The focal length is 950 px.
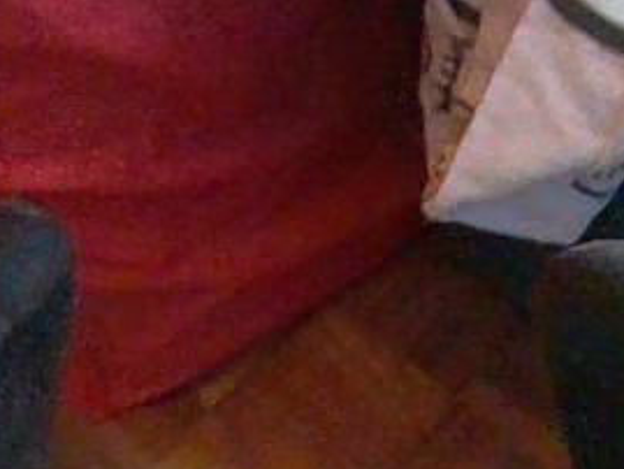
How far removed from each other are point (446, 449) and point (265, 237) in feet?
0.656

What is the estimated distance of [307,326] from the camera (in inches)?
26.17

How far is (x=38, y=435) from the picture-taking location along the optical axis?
0.264 feet

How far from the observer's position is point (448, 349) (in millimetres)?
658

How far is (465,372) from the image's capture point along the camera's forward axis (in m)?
0.652

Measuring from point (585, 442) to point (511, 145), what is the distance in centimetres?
26.0

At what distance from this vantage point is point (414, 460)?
2.051 feet

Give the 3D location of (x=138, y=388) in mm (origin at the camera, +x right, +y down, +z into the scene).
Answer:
(-114, 100, 598)

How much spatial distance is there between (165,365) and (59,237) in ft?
1.675

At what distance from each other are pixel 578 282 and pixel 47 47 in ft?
0.996

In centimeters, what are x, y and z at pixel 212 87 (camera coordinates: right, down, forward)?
(-4.8, -6.9, 43.9)

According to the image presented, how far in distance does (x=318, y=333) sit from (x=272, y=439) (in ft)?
0.269

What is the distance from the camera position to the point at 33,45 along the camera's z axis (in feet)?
1.166

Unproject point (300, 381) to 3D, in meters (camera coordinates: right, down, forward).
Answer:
(-0.010, 0.102, 0.648)

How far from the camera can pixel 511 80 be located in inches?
13.38

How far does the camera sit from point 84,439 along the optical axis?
63.2 cm

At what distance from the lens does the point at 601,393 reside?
0.092 m
